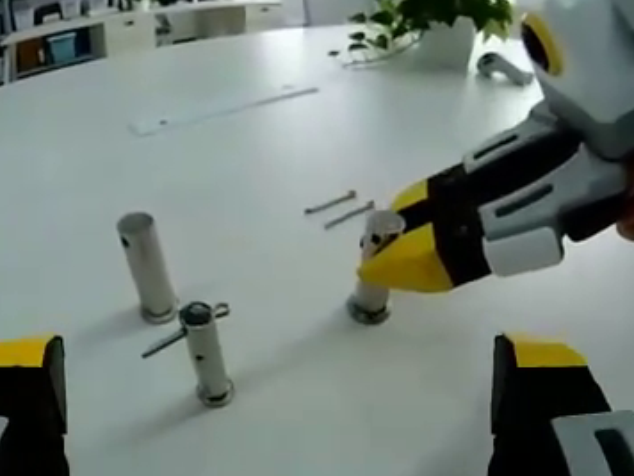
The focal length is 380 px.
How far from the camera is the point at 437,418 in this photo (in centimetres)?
16.8

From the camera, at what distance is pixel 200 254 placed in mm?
252

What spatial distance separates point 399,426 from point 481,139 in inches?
15.40

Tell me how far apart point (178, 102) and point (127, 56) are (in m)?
0.504

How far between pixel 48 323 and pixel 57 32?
4.607 metres

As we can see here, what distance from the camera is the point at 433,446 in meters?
0.155

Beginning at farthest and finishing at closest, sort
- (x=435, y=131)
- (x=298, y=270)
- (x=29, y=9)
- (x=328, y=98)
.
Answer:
(x=29, y=9)
(x=328, y=98)
(x=435, y=131)
(x=298, y=270)

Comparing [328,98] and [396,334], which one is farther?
[328,98]

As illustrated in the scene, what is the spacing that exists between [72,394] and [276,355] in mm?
112

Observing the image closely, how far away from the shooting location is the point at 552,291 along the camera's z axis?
23.7cm

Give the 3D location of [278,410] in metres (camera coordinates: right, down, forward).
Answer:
(-0.016, 0.084, 0.169)

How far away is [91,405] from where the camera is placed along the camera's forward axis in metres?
0.153

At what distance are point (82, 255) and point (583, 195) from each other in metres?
0.296

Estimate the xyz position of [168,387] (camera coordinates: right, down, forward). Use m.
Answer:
(-0.072, 0.079, 0.171)

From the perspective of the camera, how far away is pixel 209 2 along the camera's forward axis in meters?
2.781

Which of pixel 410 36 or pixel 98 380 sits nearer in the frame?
pixel 98 380

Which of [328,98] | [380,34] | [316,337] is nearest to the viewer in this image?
[316,337]

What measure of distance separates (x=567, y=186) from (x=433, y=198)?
0.242ft

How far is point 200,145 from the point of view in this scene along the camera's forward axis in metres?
0.387

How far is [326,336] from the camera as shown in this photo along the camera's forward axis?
208 mm

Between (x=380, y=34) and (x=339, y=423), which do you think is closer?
(x=339, y=423)

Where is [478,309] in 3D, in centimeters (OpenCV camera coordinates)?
(10.4, 4.8, 22.6)

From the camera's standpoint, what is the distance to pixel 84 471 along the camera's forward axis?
0.124 metres
